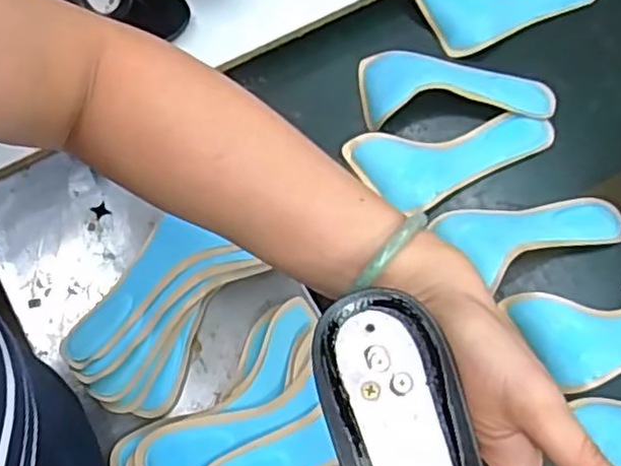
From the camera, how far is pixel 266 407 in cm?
51.5

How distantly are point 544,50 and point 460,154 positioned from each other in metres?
0.163

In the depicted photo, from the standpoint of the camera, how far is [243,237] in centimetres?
33.9

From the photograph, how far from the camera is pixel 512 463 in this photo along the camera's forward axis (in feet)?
0.981

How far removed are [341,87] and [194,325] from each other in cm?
29.8

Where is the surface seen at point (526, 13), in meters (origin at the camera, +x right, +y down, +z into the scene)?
(0.218, -0.224, 0.744)

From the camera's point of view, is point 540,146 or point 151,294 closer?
point 151,294

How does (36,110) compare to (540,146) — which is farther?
(540,146)

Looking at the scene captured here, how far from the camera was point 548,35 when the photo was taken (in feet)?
2.449

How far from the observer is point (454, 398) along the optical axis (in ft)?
0.966

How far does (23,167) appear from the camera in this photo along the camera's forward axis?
1.898 ft

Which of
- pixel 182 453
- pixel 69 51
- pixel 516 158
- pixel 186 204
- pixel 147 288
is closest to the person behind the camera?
pixel 69 51

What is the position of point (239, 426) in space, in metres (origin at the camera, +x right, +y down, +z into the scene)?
(-0.054, 0.147, 0.508)

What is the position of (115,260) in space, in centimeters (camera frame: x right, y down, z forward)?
(-16.8, 2.3, 57.0)

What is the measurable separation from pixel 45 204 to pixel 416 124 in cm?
35.5

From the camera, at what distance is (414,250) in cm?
31.8

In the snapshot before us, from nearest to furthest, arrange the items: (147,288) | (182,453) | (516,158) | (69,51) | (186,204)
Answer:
(69,51) < (186,204) < (182,453) < (147,288) < (516,158)

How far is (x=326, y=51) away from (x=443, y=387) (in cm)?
47.0

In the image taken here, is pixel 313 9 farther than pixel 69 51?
Yes

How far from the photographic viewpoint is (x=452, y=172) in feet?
2.165

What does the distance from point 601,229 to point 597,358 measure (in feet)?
0.432

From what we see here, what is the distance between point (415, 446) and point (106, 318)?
32.7 centimetres

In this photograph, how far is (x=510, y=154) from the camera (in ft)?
2.252
